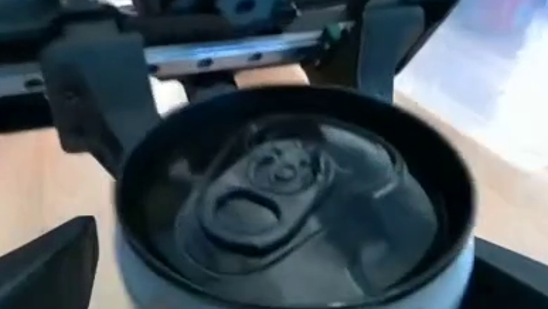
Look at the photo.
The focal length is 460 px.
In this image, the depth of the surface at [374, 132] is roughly 3.9 inches.
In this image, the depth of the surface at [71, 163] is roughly 13.2 inches.
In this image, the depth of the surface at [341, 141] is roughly 3.8 inches.
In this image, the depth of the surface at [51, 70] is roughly 5.1 inches.
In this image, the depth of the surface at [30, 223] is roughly 11.0 inches.
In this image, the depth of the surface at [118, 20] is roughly 5.7 inches.
